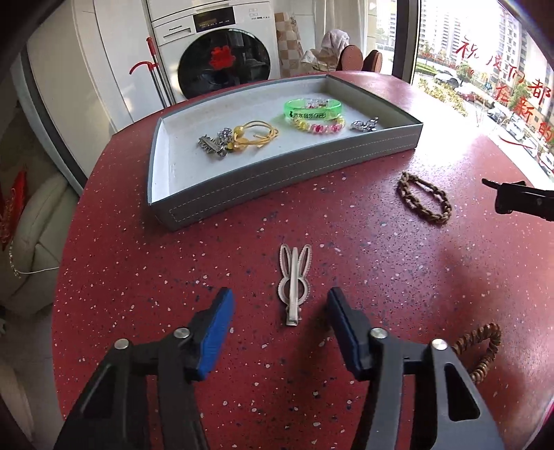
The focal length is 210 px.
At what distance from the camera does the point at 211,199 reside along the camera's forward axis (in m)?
0.156

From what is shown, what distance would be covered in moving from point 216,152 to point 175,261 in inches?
4.86

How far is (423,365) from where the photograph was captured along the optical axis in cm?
5.7

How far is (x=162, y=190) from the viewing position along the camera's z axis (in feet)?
0.570

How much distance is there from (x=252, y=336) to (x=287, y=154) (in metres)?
0.128

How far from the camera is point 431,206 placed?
0.522 feet

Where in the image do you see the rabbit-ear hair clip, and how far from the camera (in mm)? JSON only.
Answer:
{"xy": [293, 284], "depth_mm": 133}

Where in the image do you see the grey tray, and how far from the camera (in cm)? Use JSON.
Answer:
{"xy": [277, 166], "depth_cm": 15.7}

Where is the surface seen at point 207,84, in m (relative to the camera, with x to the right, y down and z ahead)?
(-0.378, -0.793, 0.862)

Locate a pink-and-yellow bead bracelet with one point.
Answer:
(320, 127)

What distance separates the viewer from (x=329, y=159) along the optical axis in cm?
17.2

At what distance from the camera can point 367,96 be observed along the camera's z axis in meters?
0.239

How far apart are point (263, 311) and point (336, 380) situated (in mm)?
62

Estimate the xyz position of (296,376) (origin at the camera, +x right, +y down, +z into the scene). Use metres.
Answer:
(0.010, 0.079, 0.102)

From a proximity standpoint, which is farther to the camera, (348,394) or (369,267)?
(369,267)

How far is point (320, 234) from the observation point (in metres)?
0.153

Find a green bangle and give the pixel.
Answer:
[313,107]

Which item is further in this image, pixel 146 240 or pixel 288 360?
pixel 146 240

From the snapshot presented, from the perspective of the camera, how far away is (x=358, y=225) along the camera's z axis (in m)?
0.154

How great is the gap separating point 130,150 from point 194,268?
288 millimetres

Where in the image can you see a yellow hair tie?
(258,133)

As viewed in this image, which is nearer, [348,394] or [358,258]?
[348,394]

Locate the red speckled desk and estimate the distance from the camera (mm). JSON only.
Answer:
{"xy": [317, 360], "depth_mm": 106}
